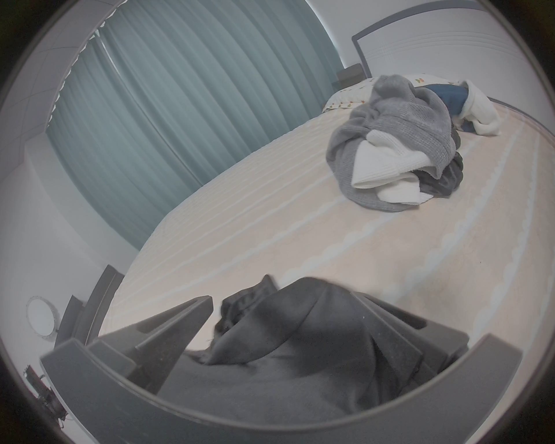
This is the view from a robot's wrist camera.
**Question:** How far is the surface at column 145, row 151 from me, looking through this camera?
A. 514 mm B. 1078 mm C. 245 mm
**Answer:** B

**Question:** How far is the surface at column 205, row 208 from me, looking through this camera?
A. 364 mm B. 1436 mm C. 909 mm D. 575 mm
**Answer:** D

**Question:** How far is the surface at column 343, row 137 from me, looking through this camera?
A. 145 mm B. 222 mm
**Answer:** B

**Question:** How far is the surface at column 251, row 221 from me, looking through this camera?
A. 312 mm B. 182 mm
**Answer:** A

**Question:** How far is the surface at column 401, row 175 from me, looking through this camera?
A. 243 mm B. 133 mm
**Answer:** B

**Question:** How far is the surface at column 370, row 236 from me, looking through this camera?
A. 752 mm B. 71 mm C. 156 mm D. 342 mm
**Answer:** C

